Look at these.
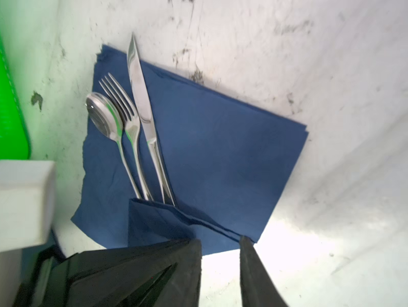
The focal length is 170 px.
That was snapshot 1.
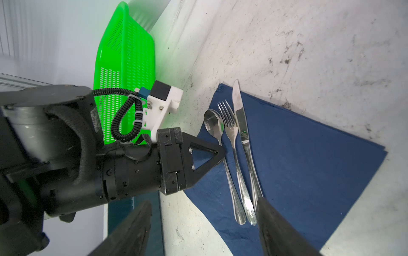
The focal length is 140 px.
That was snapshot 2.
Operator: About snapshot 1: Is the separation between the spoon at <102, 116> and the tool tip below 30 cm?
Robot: Yes
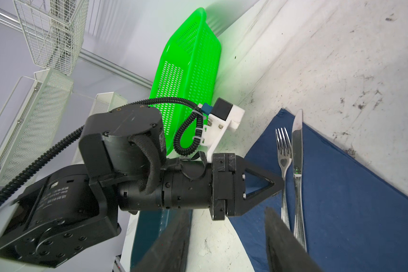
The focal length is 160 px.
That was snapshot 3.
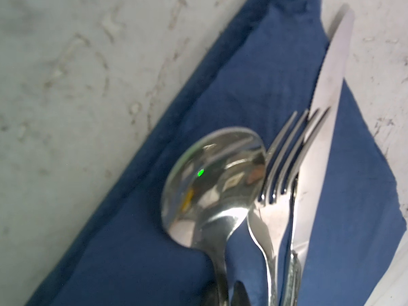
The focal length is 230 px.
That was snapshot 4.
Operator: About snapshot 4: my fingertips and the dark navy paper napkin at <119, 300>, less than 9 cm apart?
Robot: Yes
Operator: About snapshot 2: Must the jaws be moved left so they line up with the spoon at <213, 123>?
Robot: No
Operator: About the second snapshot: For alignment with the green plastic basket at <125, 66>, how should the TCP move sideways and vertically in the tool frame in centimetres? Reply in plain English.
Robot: 16.0 cm to the left and 5.2 cm up in the end effector's frame.
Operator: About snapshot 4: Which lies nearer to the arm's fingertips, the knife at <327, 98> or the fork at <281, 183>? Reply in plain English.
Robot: closer: the fork
